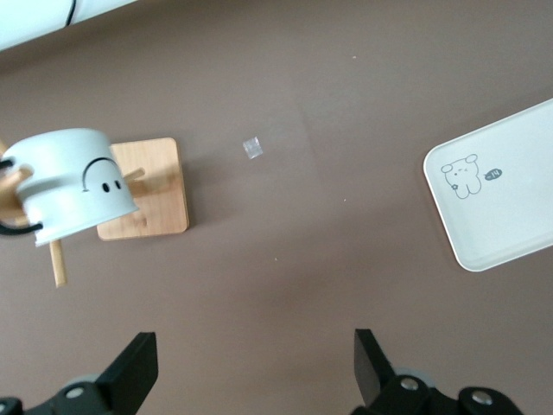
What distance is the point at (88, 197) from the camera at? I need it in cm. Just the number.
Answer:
28.9
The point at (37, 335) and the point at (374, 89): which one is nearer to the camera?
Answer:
point at (374, 89)
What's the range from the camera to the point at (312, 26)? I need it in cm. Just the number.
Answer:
52.7
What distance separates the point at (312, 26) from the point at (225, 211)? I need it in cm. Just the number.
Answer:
32.9
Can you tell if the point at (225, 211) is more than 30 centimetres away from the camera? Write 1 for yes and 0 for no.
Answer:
1
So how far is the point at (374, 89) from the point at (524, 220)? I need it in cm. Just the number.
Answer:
32.1
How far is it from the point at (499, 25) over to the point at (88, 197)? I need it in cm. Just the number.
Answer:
61.5
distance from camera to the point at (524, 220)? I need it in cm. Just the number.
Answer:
53.7
